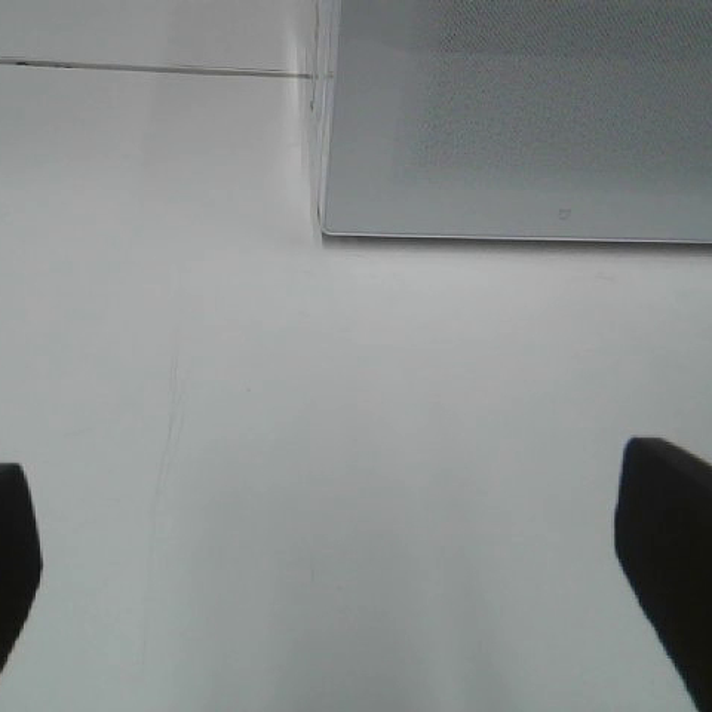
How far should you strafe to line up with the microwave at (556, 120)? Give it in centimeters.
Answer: 15.4 right
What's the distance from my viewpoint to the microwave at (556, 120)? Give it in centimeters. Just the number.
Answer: 48.2
